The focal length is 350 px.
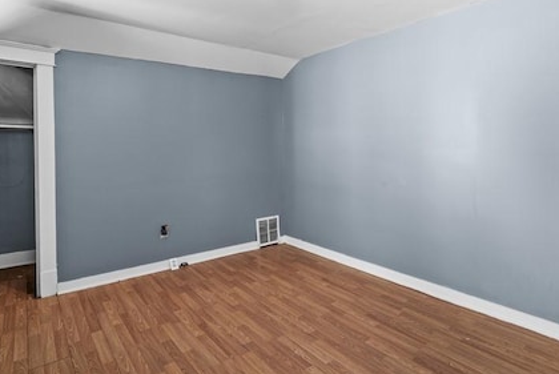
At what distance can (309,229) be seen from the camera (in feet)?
14.3

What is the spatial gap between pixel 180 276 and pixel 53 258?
1125mm

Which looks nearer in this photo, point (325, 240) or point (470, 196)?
point (470, 196)

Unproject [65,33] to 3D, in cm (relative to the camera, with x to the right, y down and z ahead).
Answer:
(-183, -133, 292)

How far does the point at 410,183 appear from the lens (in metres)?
3.17

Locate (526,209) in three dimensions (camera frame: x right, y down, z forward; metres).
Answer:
(1.76, 0.15, 2.45)

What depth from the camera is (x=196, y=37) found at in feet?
11.3

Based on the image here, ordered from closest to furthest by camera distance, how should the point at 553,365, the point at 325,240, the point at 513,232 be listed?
1. the point at 553,365
2. the point at 513,232
3. the point at 325,240

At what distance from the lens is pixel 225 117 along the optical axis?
4.15m

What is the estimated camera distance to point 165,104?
3723 mm

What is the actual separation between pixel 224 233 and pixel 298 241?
3.16ft

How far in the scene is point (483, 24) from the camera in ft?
8.25

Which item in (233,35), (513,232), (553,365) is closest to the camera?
(553,365)

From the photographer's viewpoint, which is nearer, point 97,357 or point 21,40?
point 97,357

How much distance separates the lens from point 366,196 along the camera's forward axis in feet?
11.8

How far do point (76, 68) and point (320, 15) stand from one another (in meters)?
2.30

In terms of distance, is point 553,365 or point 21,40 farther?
point 21,40

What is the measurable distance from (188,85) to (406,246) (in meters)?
2.84

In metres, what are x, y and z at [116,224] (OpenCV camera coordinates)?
(-1.61, 0.35, 3.55)

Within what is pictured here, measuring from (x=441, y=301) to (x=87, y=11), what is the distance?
3750 millimetres

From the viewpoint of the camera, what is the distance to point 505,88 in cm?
246

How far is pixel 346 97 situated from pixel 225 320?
8.06 feet

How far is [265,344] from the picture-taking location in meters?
2.44
